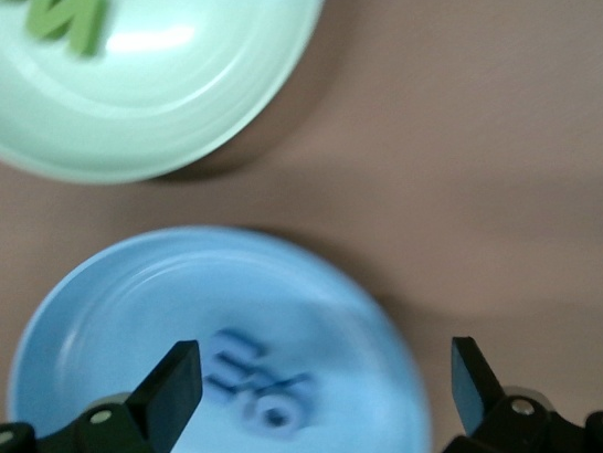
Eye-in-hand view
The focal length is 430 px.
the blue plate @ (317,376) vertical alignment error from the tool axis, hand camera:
0.040 m down
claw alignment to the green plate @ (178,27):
0.071 m left, then 0.130 m up
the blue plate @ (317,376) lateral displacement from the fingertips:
0.008 m left
